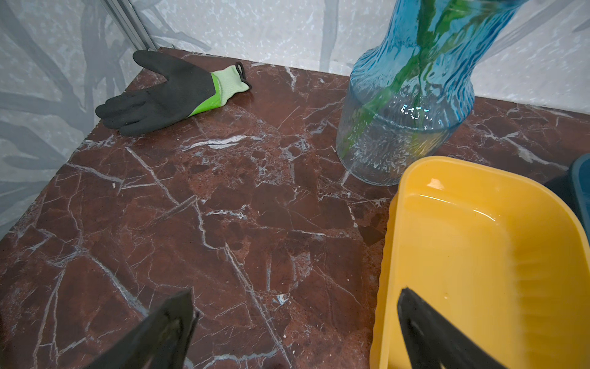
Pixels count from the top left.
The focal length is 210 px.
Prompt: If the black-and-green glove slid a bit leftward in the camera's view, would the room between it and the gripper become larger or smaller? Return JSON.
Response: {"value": "larger"}

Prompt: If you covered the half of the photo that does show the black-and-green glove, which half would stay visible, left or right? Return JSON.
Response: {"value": "right"}

